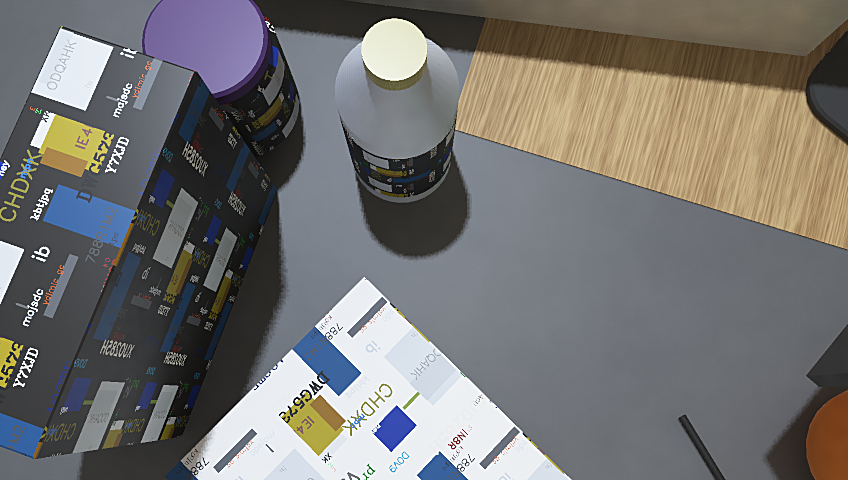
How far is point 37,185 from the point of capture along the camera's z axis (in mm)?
342

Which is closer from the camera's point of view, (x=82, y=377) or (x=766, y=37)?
(x=82, y=377)

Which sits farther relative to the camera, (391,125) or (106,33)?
(106,33)

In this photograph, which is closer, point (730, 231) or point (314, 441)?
point (314, 441)

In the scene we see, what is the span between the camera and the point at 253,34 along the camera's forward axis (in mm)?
457

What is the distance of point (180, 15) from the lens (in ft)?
1.50

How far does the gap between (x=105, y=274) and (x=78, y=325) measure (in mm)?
22

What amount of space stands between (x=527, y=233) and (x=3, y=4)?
38.2 cm

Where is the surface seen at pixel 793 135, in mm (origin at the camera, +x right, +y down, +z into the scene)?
(241, -68, 561)

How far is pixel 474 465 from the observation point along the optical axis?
0.49 m

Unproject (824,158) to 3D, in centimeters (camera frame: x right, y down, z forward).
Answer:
(26.0, -5.3, 55.9)

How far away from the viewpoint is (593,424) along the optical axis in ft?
1.73

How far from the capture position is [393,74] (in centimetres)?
38.9

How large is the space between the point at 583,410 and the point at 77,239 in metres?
0.32

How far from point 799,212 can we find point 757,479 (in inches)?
6.71

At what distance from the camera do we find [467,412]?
49.7 cm

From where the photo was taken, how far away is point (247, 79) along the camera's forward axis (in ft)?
1.49
